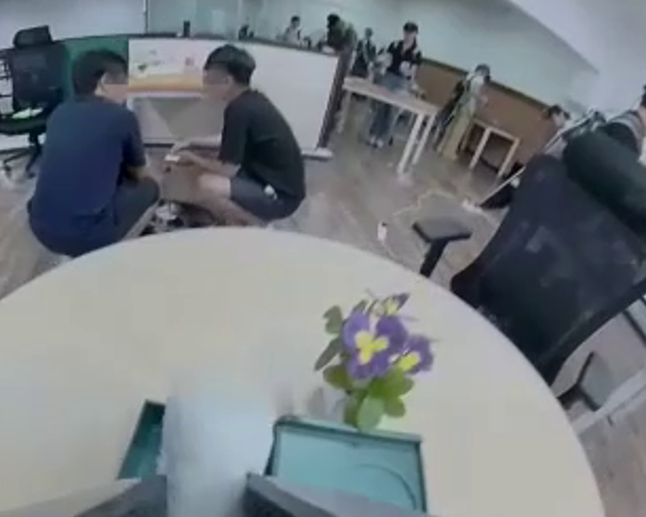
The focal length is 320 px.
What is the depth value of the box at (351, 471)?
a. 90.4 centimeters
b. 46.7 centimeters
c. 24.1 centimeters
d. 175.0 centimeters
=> c
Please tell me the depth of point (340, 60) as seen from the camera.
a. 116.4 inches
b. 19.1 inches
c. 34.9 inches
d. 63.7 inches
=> a
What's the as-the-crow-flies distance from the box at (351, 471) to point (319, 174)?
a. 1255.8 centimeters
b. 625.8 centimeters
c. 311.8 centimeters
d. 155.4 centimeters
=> c
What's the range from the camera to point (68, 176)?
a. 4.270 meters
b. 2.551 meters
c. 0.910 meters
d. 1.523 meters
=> c
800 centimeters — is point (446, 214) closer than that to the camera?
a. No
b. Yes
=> b
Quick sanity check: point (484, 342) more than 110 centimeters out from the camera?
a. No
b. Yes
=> a
